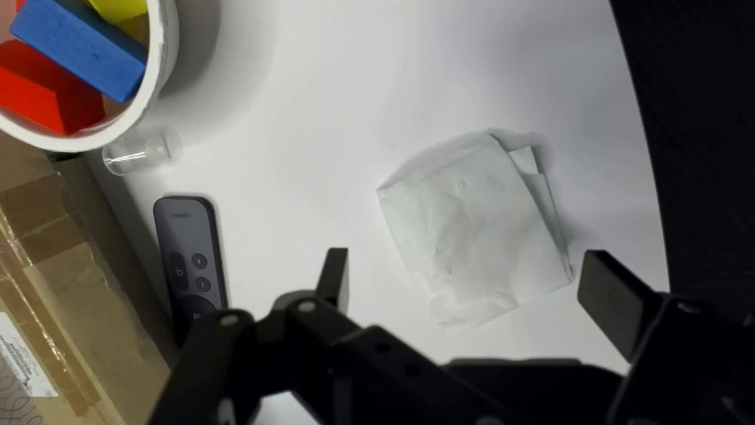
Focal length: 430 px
- Point to a remote.
- column 189, row 259
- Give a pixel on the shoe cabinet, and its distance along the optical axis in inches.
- The camera can't see the shoe cabinet from here.
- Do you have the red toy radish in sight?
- no
